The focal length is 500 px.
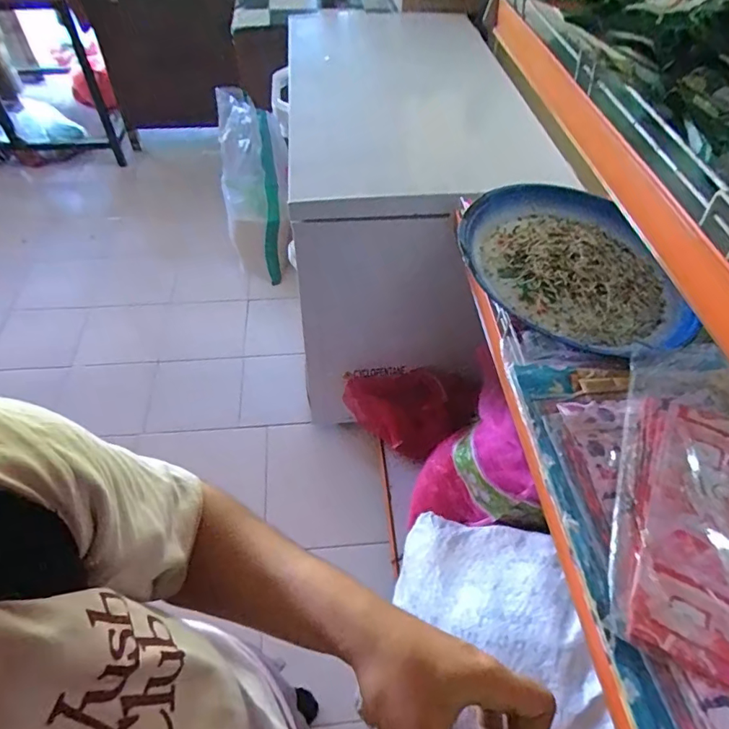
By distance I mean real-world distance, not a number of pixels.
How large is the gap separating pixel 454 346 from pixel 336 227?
0.444m

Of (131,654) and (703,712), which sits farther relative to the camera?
(703,712)

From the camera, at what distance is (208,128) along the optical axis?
233.4 centimetres

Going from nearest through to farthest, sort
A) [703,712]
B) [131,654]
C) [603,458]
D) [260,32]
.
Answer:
[131,654] < [703,712] < [603,458] < [260,32]

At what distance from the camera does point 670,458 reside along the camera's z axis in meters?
0.573

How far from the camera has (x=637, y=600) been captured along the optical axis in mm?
473

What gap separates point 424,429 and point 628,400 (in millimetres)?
784

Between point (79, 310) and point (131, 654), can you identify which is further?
point (79, 310)

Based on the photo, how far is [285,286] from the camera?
1.926m

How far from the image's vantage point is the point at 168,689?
24.5cm

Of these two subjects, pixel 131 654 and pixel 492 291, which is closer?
pixel 131 654

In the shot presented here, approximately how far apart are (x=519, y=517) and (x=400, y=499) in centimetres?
37.2

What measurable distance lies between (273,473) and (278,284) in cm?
74.3

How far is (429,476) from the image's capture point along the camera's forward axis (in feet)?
3.865

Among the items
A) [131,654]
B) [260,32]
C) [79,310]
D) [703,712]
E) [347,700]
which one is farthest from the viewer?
[79,310]

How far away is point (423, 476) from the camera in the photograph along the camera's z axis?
120.2cm

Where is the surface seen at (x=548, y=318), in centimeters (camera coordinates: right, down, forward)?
(27.2, -6.8, 73.9)

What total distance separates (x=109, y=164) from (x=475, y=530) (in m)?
2.326

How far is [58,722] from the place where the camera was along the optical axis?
19.8 cm

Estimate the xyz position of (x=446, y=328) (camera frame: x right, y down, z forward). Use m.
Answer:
(0.205, -0.091, 1.250)

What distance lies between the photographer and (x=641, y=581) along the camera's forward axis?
48.2 centimetres

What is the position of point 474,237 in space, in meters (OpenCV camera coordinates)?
(0.178, -0.206, 0.807)

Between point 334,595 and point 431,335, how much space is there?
1.000 meters
